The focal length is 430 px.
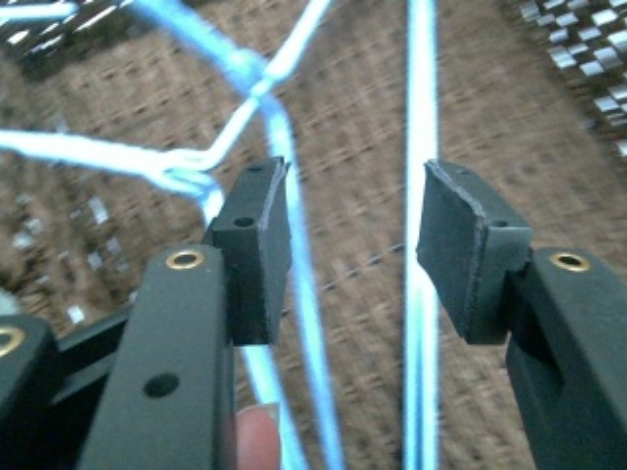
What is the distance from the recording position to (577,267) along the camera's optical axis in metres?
0.076

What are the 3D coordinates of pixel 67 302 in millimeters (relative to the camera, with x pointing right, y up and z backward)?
(-91, -25, -161)

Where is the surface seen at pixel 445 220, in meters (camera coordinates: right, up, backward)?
(0.031, 0.003, -0.100)

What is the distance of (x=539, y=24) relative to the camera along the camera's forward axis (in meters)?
0.215

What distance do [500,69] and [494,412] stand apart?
0.565ft

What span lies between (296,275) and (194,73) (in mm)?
120

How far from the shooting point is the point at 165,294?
7.0 centimetres

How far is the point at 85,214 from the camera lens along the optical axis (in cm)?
20.8

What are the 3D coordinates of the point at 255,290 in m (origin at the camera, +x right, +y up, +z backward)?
(-0.011, -0.011, -0.085)

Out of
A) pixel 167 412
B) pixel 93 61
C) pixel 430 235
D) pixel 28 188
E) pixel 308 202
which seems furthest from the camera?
pixel 93 61

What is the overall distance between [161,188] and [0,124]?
0.244 feet

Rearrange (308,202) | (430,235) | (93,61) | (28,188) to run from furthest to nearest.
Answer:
(93,61) → (308,202) → (28,188) → (430,235)

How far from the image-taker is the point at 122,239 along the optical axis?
0.206m

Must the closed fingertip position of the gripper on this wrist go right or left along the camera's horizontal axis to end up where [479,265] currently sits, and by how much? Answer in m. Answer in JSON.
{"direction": "right", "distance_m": 0.024}

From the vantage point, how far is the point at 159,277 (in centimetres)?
7.5

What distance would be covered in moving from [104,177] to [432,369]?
0.181m

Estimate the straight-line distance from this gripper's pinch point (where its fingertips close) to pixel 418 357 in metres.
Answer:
0.107

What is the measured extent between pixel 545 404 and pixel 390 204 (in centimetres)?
14.5

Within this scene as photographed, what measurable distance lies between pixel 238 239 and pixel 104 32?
209 mm

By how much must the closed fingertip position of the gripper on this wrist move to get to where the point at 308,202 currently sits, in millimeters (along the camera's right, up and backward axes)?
(-11, 11, -100)

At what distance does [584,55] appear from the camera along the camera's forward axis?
19.9 cm

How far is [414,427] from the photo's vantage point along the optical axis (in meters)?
0.181

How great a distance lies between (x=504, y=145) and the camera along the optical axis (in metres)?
0.212

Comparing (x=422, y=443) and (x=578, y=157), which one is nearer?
(x=422, y=443)

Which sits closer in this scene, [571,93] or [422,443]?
[422,443]

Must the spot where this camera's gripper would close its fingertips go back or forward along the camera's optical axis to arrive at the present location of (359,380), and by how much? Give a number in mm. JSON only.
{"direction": "forward", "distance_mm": 80}

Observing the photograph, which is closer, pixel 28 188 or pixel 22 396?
pixel 22 396
